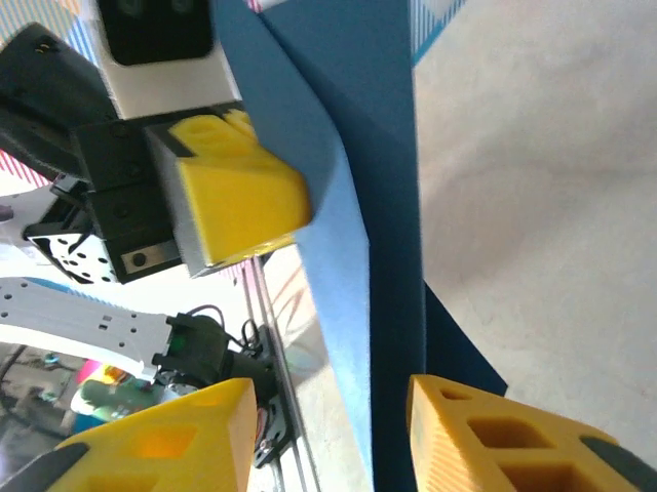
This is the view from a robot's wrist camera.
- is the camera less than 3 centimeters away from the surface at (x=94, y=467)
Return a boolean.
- False
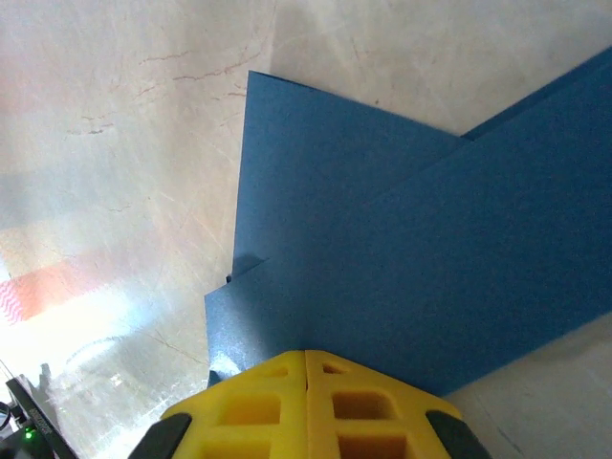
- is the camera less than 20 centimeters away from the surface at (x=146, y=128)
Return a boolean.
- True
